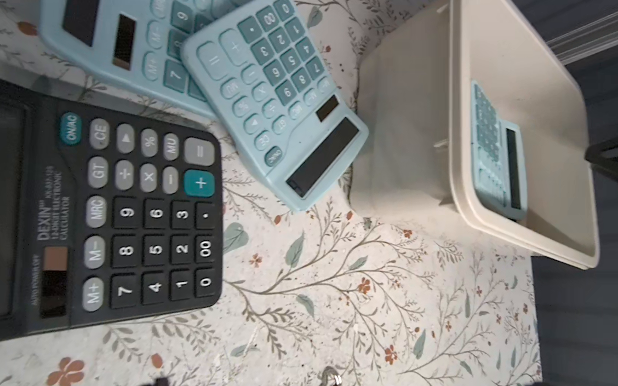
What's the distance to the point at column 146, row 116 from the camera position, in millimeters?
roughly 248 mm

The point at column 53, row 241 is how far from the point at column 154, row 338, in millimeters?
roughly 86 mm

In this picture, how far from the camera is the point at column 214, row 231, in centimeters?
roughly 27.2 cm

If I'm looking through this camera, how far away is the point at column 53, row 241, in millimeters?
roughly 206 mm

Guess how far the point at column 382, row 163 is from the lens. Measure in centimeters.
roughly 32.3 cm

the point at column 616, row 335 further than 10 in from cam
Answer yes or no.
yes

